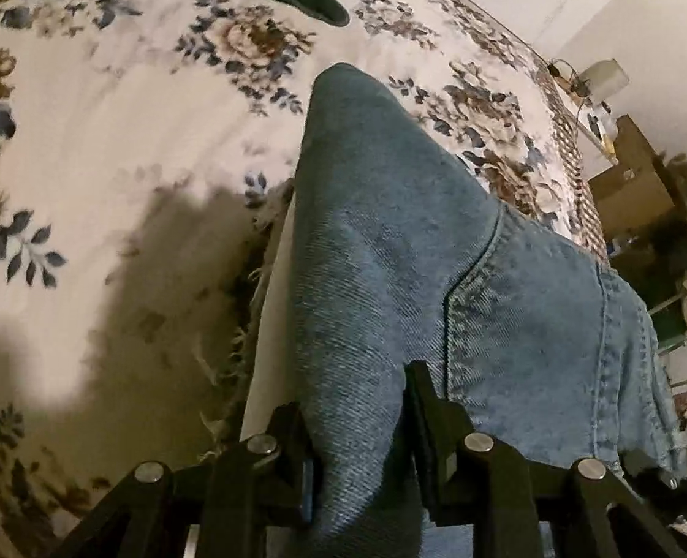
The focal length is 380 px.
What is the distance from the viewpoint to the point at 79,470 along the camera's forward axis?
198 mm

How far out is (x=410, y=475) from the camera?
0.089m

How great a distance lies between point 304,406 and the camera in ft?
0.296

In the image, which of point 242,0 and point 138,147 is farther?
point 242,0

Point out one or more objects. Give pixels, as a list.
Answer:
- floral cover [55, 133]

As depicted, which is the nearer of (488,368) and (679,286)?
(488,368)

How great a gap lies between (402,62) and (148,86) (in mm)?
439

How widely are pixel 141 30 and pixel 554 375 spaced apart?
0.525 metres

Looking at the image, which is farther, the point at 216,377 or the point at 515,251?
the point at 216,377

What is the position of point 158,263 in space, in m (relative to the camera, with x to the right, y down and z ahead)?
(-0.150, -0.012, 0.280)

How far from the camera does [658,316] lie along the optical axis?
162.6 cm

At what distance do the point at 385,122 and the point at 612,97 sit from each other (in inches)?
76.11

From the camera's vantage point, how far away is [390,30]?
2.013 feet

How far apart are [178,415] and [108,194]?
19.1cm

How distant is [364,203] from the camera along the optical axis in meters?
0.121

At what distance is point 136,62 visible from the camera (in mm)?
321

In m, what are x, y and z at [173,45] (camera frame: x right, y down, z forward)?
(-0.206, -0.275, 0.352)

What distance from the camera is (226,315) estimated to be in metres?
0.295
